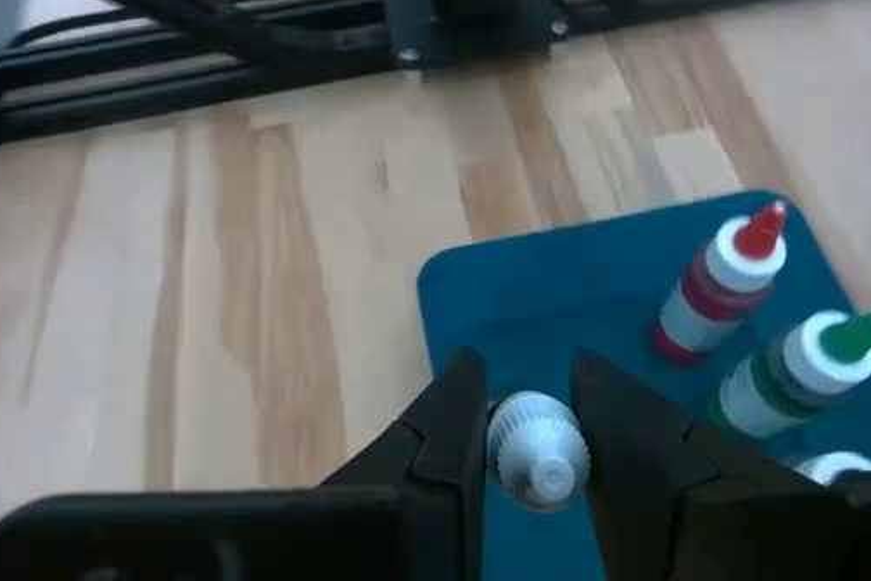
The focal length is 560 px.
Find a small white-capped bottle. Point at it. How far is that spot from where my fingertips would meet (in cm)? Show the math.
Where the fingertips would meet: pixel (527, 369), depth ≈ 10.9 cm
Small white-capped bottle: pixel (536, 448), depth ≈ 8.9 cm
Ahead = object depth - fingertip depth = 8.9 - 10.9 = -2.0 cm
Right of the fingertips ≈ 0.0 cm
Down from the fingertips ≈ 0.9 cm
Total distance = sqrt(ahead^2 + right^2 + down^2) = sqrt((-2.0)^2 + 0.0^2 + 0.9^2) = 2.2 cm
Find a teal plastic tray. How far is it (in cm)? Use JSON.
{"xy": [612, 270], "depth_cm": 29.9}
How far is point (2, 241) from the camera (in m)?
0.358
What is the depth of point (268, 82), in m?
0.401
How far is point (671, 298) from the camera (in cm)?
27.0
